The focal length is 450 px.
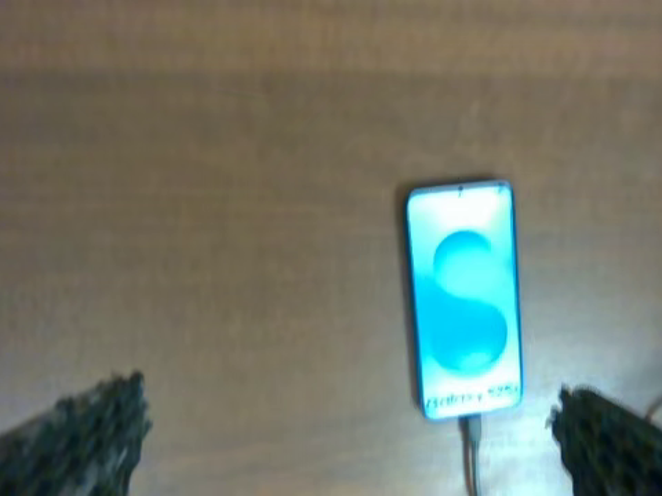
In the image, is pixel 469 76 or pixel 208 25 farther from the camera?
pixel 469 76

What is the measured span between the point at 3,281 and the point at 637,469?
315mm

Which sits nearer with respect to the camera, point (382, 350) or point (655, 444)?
point (655, 444)

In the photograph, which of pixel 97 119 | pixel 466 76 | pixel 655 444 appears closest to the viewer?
pixel 655 444

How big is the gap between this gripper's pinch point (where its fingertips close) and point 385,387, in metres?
0.222

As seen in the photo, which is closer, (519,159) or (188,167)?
(188,167)

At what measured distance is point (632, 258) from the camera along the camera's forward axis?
1.053 ft

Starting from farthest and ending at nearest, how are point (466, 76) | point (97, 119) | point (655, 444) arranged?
point (466, 76)
point (97, 119)
point (655, 444)

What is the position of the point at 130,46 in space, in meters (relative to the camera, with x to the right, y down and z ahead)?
(-0.117, -0.118, 0.268)

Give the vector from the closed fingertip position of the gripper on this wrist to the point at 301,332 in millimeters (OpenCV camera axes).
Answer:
(-24, 22, 200)

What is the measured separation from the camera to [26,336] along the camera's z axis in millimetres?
276

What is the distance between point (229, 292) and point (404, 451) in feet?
0.541

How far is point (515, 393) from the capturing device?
0.305 metres

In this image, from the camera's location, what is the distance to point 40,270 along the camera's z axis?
0.897ft

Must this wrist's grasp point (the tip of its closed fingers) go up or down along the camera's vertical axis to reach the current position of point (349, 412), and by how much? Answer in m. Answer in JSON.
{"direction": "down", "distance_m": 0.078}

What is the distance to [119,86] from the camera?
0.270 metres

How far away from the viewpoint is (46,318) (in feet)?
0.906

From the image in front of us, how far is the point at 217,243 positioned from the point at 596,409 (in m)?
0.238

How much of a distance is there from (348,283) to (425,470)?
0.148 m

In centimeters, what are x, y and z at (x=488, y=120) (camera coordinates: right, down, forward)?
(10.8, -8.7, 29.9)

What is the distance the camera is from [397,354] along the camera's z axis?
0.999 ft

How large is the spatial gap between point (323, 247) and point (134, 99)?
5.62 inches

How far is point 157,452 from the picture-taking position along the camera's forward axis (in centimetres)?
29.1

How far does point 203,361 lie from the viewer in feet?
0.949

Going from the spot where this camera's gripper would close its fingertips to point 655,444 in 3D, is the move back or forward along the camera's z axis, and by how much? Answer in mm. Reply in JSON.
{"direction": "back", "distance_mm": 29}

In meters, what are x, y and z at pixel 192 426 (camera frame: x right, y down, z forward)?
(-0.088, 0.115, 0.292)

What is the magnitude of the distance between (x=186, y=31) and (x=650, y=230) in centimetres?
35.0
